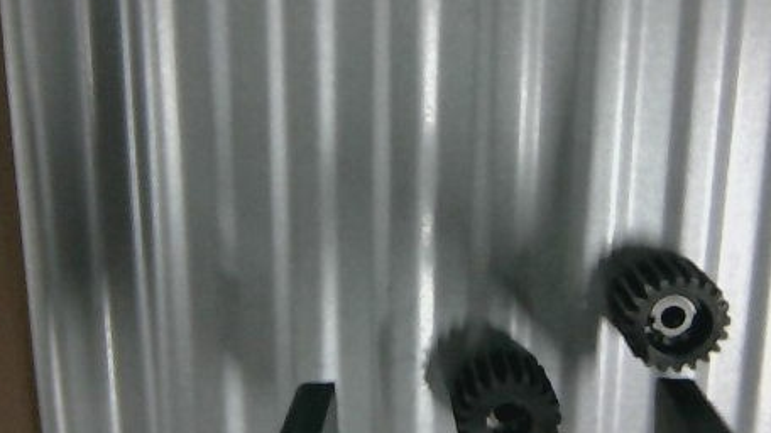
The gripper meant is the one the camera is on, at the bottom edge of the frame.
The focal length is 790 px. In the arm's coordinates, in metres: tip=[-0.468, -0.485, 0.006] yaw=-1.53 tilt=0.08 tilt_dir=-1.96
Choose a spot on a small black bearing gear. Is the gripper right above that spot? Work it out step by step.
Small black bearing gear: pixel (667, 308)
Where the gripper would land: (494, 418)
Offset right in the image ~ 0.036 m
Offset up in the image ~ 0.022 m
Image right, in the arm's axes = (cos(yaw), sin(yaw)) = (cos(-1.53), sin(-1.53)) = (0.041, -0.999)
Image up, in the arm's axes = (-sin(yaw), cos(yaw)) = (0.999, 0.041)
Move = offset right * image right + offset up * image up = 0.036 * (0.041, -0.999) + 0.022 * (0.999, 0.041) = (0.023, -0.035) m
Goal = tip + move = (-0.468, -0.485) + (0.023, -0.035) = (-0.445, -0.520) m
Distance to move = sqrt(0.023**2 + (-0.035)**2) = 0.042 m
Lined up (within 0.02 m)? 0.042 >= 0.02, so no
